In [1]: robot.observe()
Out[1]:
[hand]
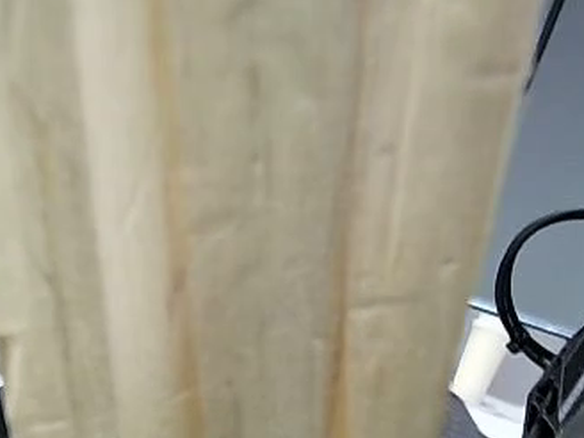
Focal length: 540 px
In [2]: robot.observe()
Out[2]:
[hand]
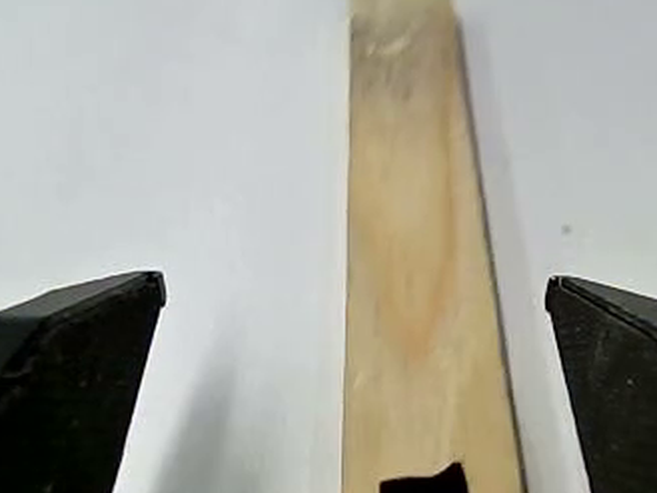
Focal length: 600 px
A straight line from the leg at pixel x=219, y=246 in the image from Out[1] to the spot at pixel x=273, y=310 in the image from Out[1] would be 0.3 in long.
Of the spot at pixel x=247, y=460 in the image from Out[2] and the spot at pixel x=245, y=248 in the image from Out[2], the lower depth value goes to the spot at pixel x=247, y=460 in the image from Out[2].
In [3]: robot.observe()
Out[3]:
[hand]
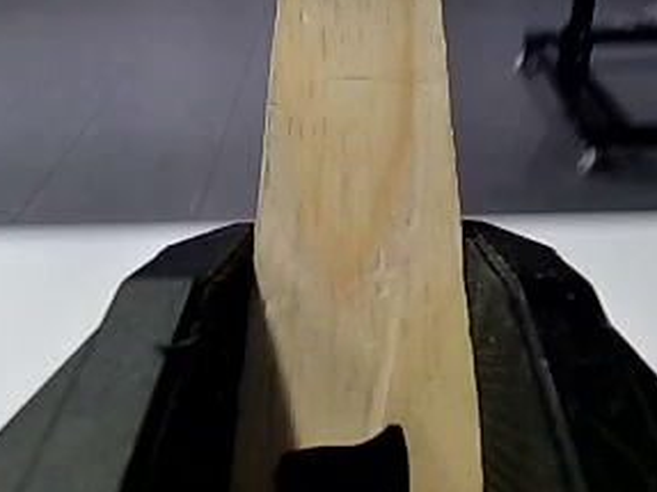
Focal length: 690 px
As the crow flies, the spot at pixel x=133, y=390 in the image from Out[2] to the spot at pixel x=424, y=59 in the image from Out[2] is 3.4 in.
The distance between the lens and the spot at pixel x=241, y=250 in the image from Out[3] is 3.4 in.
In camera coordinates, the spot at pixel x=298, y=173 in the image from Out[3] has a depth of 3.7 in.
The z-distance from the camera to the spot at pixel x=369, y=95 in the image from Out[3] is 3.9 in.
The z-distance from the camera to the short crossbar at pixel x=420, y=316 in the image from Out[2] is 4.1 in.
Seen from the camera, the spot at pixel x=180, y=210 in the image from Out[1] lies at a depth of 1.8 in.
